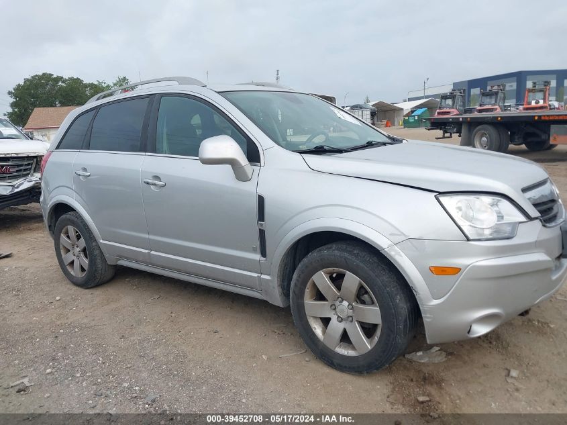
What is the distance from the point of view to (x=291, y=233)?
9.19ft

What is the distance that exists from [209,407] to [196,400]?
4.3 inches

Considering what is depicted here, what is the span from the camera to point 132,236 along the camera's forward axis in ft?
12.5

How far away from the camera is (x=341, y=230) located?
258cm

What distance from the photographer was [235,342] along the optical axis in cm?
326

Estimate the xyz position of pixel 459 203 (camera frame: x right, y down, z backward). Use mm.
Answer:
(914, -49, -2367)

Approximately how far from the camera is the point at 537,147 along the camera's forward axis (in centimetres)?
1305

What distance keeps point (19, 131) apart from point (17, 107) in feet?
212

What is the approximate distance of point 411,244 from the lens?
237 cm

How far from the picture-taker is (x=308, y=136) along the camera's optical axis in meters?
3.30

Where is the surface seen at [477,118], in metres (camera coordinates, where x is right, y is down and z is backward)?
(5.49, -2.66, -12.90)

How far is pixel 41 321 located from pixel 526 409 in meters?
3.58

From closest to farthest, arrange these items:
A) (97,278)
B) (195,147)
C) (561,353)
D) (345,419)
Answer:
1. (345,419)
2. (561,353)
3. (195,147)
4. (97,278)

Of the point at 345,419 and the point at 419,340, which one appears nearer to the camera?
the point at 345,419

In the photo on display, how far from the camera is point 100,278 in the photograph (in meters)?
4.35

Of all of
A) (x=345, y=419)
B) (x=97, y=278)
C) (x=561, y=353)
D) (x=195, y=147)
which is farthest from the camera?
(x=97, y=278)

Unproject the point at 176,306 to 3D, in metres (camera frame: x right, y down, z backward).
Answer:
(-0.92, 0.81, -3.92)

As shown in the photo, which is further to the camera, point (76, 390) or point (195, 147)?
point (195, 147)

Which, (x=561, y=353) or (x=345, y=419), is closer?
(x=345, y=419)

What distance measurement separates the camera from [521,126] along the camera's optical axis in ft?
39.6

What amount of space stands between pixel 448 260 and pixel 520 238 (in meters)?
0.40

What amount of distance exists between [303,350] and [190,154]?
1.64 metres

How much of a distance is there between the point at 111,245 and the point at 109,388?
1.52m
